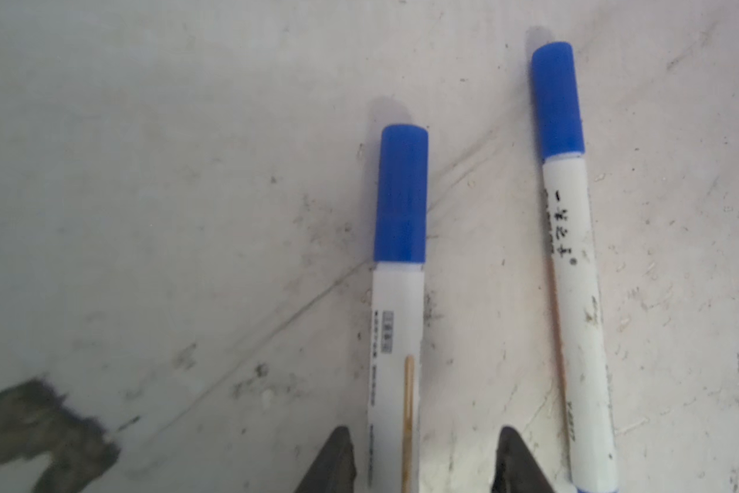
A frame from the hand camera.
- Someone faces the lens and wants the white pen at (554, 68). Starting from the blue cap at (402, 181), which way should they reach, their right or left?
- Left.
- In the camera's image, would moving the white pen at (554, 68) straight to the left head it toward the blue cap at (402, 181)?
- Yes.
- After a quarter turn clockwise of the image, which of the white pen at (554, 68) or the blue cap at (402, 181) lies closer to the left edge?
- The blue cap.
